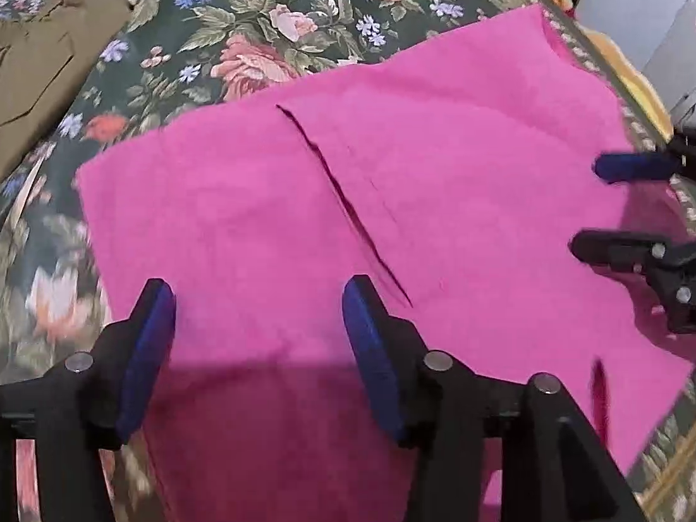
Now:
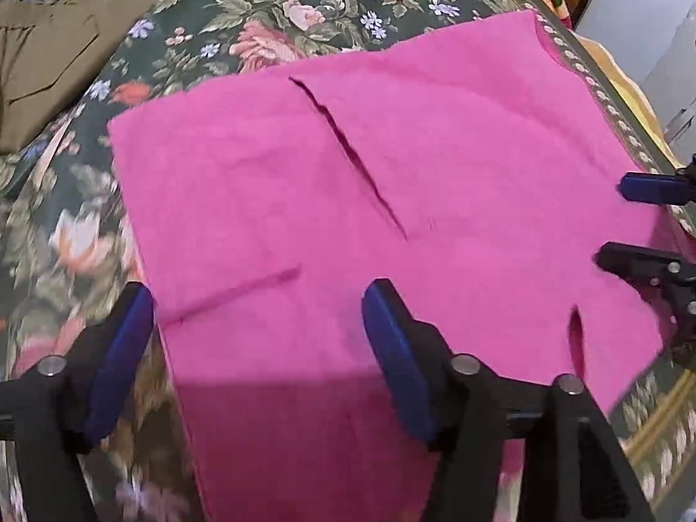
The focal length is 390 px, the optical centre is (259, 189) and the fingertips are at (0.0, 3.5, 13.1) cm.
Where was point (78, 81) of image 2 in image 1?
[55, 105]
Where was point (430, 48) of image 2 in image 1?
[433, 53]
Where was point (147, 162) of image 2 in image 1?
[122, 214]
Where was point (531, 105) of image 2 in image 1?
[539, 112]
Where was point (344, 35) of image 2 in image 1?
[339, 45]
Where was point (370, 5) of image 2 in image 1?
[366, 8]
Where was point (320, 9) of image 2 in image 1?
[312, 15]
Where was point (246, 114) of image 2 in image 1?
[228, 150]
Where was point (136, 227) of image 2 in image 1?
[111, 292]
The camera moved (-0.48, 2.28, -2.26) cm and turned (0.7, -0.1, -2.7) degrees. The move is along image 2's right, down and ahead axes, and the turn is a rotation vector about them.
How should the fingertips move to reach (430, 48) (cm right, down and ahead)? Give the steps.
Same point in image 1: (433, 53)
Lens distortion: too large to triangulate
Depth by eye ≈ 23.9 cm
Right of the camera ≈ 11.9 cm
Down from the camera ≈ -9.7 cm
From the fingertips = (right, down, depth) - fingertips = (11.9, -9.7, 23.9) - (0.0, 3.5, 13.1) = (11.9, -13.2, 10.8) cm
Is that point where the fingertips would close? no
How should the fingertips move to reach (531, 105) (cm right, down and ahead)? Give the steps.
Same point in image 1: (539, 112)
Lens distortion: too large to triangulate
Depth by eye ≈ 21.2 cm
Right of the camera ≈ 18.4 cm
Down from the camera ≈ -5.6 cm
From the fingertips = (right, down, depth) - fingertips = (18.4, -5.6, 21.2) - (0.0, 3.5, 13.1) = (18.4, -9.1, 8.1) cm
Is that point where the fingertips would close? no
